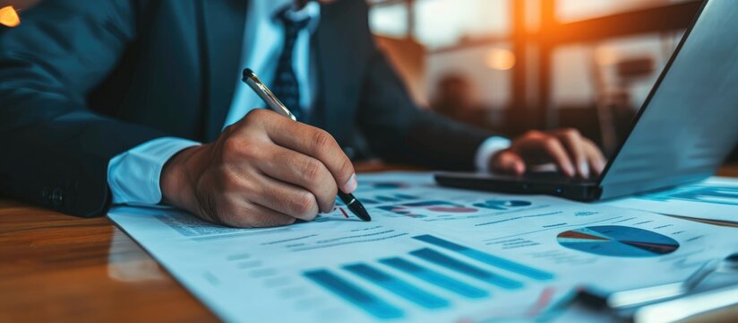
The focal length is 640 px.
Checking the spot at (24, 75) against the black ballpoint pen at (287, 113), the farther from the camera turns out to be the spot at (24, 75).
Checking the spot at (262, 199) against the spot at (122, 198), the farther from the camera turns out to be the spot at (122, 198).
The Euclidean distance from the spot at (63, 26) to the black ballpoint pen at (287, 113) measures 31.1 cm.
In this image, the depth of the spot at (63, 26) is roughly 60.2 cm.
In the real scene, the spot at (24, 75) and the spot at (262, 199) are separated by 31.0 cm, point to point.
